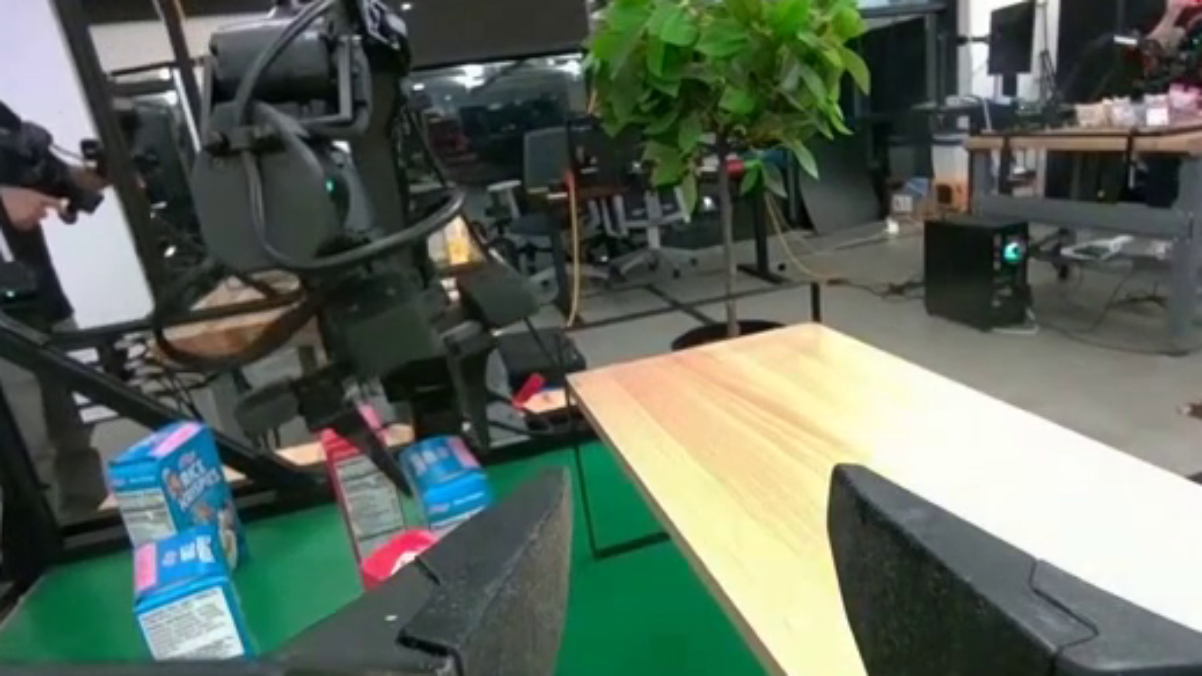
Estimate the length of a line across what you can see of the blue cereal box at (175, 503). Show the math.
Actual span: about 7.4 cm
Opposite edges: (124, 520), (228, 487)
Span in pixels = sqrt((228 - 124)^2 + (520 - 487)^2) = 109 px
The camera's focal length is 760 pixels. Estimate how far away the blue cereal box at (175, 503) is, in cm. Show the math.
Depth = focal length * actual span / span in pixels = 760 * 7.4 / 109 = 51.6 cm
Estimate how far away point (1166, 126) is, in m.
2.300
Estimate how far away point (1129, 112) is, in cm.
241.8
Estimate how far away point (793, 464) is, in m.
0.343
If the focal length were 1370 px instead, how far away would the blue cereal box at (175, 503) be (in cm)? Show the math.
Depth = focal length * actual span / span in pixels = 1370 * 7.4 / 109 = 93.0 cm
